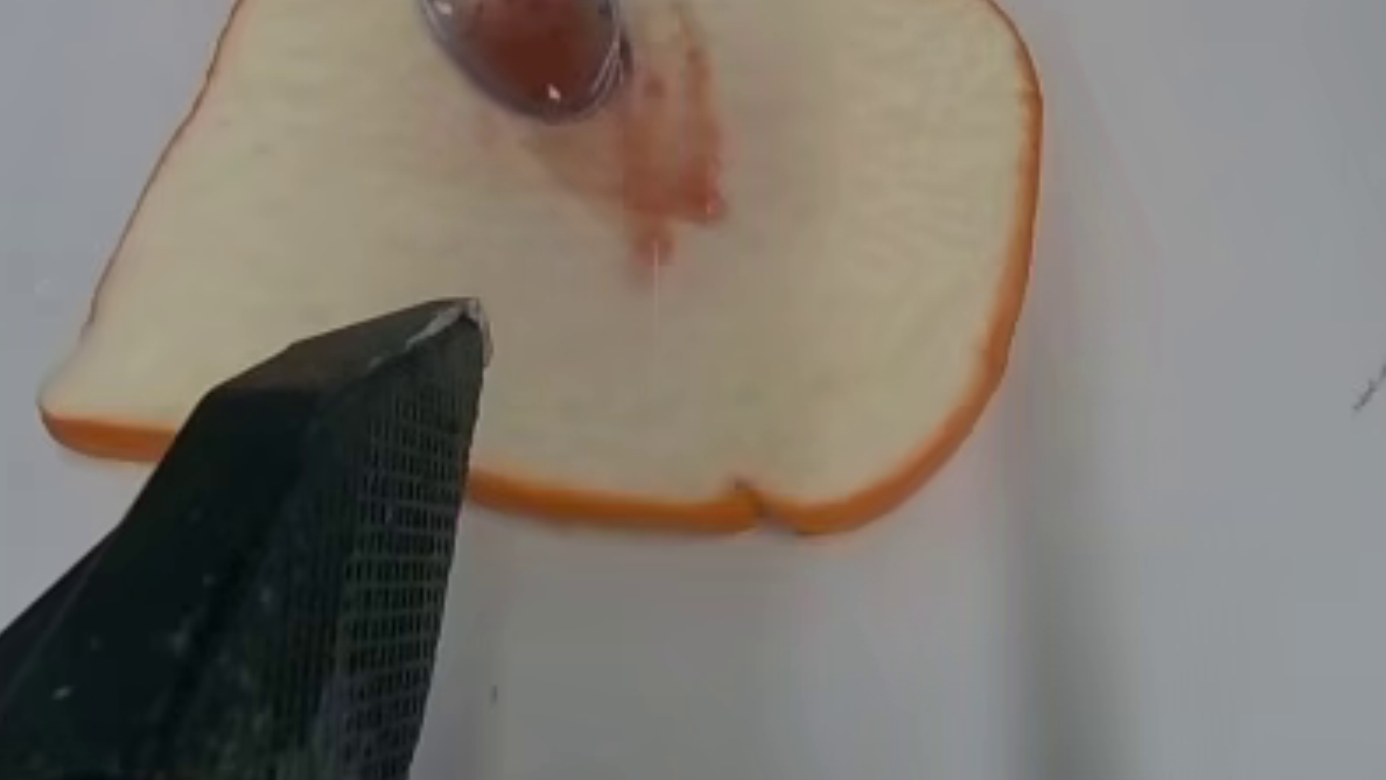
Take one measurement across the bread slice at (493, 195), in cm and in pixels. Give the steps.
Real size ≈ 14.0 cm
Endpoints: (167, 153), (1031, 266)
Apparent size = √((1031 - 167)² + (266 - 153)²) = 871 px
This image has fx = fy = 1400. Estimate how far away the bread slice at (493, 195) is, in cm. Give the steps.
Depth = focal length · real size / apparent size = 1400 · 14.0 / 871 = 22.5 cm
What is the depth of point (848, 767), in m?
0.183
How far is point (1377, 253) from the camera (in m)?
0.219
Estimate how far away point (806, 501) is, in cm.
19.1
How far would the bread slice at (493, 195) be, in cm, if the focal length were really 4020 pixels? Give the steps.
Depth = focal length · real size / apparent size = 4020 · 14.0 / 871 = 64.6 cm
